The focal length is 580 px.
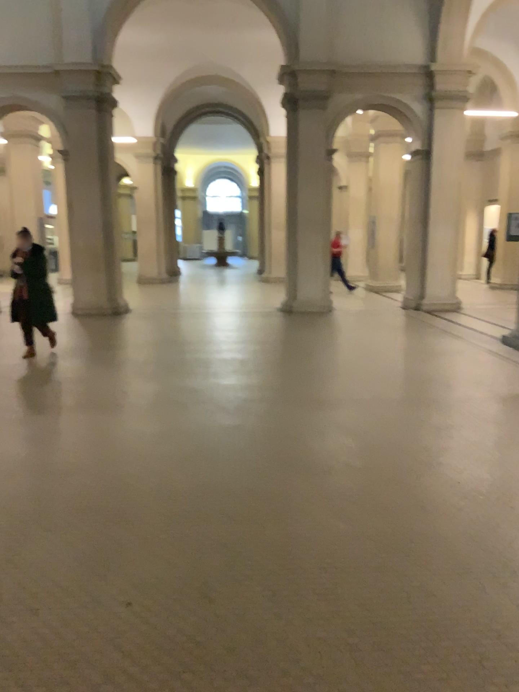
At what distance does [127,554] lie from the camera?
9.19ft

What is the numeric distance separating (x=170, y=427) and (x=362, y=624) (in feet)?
8.42

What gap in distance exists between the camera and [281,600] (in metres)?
2.46

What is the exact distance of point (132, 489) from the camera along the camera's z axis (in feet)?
11.4

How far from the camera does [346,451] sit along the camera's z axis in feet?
13.4

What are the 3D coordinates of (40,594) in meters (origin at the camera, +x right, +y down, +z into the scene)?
(-0.94, 1.11, 2.51)

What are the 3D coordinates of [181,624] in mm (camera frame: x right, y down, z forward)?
(-308, 1140, 2309)

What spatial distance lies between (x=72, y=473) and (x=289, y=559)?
5.46ft

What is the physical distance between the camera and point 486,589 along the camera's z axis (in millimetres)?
2543

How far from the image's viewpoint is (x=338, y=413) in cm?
490

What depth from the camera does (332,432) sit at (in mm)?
4461

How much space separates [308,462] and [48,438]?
197cm

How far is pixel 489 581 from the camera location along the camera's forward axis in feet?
8.54

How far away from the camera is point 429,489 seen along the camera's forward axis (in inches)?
137

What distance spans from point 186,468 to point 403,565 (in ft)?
5.27

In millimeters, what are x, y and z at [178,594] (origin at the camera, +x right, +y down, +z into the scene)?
(-344, 1103, 2492)

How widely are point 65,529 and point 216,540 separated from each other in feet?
2.64
